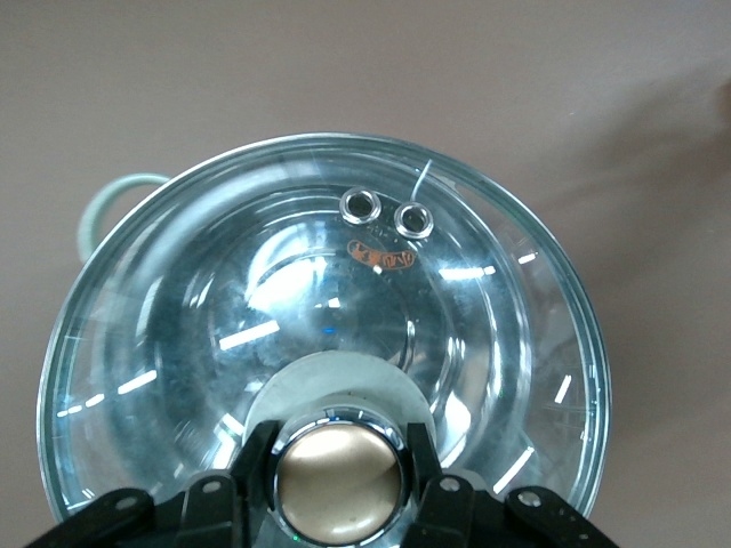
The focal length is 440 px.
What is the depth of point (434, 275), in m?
0.206
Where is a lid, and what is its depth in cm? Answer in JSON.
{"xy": [300, 246], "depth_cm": 20.0}
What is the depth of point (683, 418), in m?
0.418
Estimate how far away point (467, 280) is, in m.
0.203
